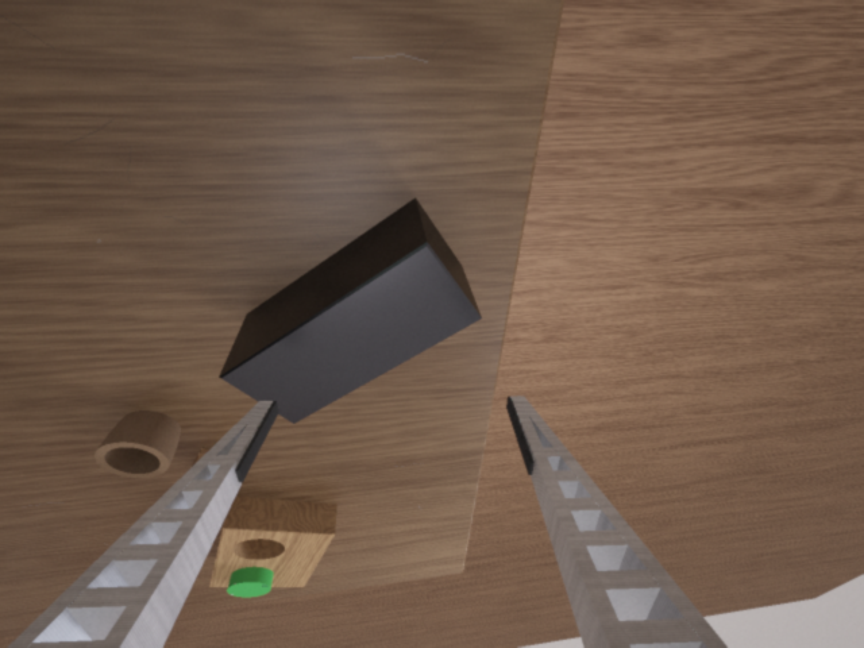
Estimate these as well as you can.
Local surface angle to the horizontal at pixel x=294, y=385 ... 0°
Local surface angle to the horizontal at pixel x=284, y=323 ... 90°
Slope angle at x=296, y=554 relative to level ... 0°
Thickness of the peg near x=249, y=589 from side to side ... 31 millimeters
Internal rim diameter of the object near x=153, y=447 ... 24 millimeters
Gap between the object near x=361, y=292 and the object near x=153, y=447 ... 84 millimeters
